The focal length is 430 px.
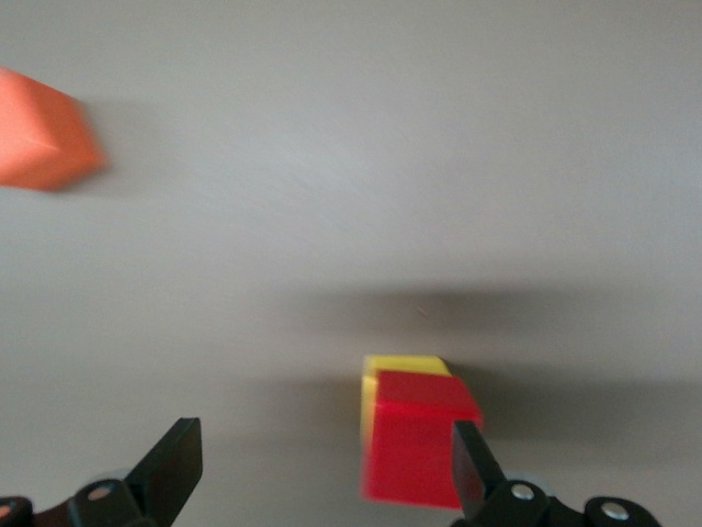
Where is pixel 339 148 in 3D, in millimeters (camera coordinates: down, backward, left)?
(-79, -281, 10)

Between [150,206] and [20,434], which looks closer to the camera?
[150,206]

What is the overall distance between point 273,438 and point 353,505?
7.5 cm

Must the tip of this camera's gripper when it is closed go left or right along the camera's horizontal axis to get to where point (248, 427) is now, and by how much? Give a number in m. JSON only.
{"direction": "left", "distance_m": 0.065}

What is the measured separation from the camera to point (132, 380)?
302mm

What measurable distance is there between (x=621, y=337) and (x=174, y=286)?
307mm

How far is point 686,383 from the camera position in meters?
0.29

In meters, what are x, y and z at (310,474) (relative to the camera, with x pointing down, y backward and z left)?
(0.148, -0.303, 0.031)

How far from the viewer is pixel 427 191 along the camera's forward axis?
0.924 ft

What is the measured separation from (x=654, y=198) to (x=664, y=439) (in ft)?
0.54

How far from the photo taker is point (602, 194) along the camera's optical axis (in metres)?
0.28

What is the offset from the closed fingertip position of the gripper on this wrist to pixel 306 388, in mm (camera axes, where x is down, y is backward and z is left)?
(21, -133, 23)

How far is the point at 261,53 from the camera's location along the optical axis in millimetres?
277

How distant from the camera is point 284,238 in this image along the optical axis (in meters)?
0.29

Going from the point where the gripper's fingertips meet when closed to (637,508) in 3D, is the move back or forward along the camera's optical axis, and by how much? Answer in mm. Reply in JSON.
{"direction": "back", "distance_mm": 70}

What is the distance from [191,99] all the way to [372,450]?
244 mm

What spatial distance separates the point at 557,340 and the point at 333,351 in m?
0.15

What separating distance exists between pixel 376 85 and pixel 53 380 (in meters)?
0.31

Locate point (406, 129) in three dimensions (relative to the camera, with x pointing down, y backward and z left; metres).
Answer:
(-0.091, -0.278, -0.034)

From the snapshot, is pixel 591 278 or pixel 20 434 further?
pixel 20 434

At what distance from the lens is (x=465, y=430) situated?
139 mm

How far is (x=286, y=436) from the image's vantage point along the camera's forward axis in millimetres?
301

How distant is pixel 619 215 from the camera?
0.28 metres

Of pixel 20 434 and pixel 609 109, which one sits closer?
pixel 609 109

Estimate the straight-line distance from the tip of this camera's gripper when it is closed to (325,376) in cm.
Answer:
13.2
